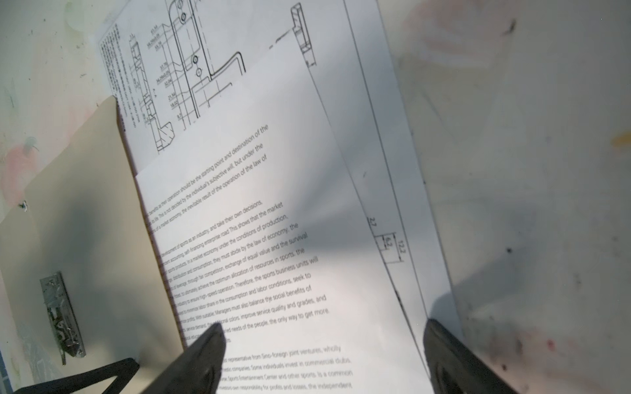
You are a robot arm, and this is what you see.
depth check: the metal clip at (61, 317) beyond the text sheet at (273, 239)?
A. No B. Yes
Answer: B
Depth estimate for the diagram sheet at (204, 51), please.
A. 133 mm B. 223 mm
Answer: A
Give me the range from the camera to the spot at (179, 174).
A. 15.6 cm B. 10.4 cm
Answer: A
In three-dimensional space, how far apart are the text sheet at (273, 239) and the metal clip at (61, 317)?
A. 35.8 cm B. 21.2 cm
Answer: A
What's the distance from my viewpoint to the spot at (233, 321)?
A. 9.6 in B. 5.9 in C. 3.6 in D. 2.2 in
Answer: B
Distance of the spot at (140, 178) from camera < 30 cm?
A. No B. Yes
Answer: B
